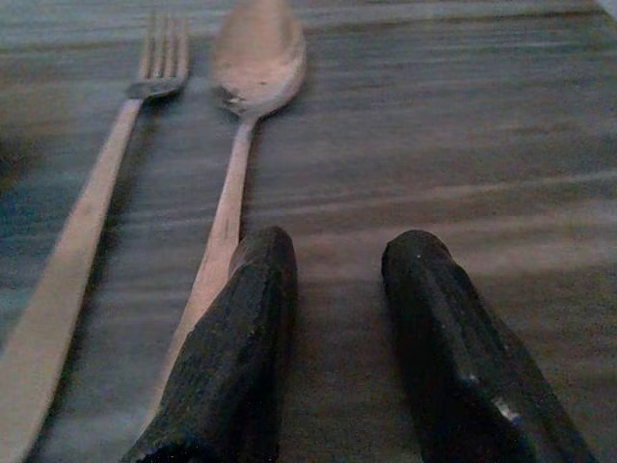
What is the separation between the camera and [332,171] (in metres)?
0.127

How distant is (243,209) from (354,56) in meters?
0.100

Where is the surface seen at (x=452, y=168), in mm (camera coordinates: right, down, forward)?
(47, -19, 127)

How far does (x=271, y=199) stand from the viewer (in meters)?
0.119

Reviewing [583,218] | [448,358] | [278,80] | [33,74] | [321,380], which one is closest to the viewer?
[448,358]

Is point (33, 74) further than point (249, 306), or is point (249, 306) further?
point (33, 74)

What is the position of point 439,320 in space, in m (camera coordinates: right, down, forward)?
(0.023, 0.017, 0.070)

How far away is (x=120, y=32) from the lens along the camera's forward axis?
0.637ft

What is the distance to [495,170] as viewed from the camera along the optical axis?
12.6 cm

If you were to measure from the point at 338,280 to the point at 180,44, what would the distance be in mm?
144

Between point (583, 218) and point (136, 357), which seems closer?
point (136, 357)

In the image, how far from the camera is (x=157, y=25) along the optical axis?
0.648 feet

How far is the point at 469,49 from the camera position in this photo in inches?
6.96

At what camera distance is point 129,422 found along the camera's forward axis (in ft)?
0.261

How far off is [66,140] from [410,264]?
0.128 m

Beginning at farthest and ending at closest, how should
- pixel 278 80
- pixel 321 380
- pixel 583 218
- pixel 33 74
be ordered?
pixel 33 74 → pixel 278 80 → pixel 583 218 → pixel 321 380

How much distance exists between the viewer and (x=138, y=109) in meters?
0.146

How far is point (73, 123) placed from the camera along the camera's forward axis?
0.478 feet

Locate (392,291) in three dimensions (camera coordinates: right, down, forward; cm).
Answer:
(2.0, 1.6, 9.4)

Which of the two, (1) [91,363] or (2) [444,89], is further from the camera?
(2) [444,89]

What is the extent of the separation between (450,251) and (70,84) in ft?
0.543

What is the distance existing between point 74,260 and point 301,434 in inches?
2.90
